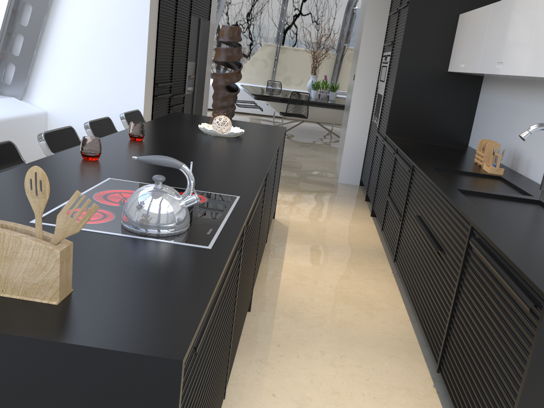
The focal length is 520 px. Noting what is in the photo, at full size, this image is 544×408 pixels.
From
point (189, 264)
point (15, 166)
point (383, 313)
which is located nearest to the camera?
point (189, 264)

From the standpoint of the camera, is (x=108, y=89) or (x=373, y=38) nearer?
(x=108, y=89)

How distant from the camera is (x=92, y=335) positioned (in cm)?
106

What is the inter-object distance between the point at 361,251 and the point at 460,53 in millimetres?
1965

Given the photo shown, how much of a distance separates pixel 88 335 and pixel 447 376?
1835 millimetres

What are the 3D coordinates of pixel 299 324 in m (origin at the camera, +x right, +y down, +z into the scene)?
(0.16, 0.68, 2.99)

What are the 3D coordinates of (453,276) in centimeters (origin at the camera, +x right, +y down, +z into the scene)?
(86, 35, 247)

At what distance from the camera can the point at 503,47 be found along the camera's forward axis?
140 inches

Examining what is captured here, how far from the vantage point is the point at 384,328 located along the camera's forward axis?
3.06 m

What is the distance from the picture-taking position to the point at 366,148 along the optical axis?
21.6ft

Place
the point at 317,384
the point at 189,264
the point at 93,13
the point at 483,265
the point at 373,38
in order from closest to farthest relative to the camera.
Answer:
the point at 189,264 < the point at 483,265 < the point at 317,384 < the point at 93,13 < the point at 373,38

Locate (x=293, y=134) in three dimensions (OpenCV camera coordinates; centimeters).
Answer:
(44, -140, 1057)

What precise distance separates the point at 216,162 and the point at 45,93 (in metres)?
3.24

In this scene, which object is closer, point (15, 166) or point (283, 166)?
point (15, 166)

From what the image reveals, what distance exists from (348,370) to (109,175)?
1470mm

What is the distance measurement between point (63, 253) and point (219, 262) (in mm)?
471

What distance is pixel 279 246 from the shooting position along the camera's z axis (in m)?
4.19

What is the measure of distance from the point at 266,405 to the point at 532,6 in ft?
9.06

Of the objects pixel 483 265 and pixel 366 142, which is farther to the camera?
pixel 366 142

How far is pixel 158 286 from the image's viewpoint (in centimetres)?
130

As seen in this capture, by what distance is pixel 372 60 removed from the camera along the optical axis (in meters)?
6.32

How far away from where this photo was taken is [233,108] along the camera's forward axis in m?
8.56

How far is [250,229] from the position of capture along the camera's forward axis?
229 cm
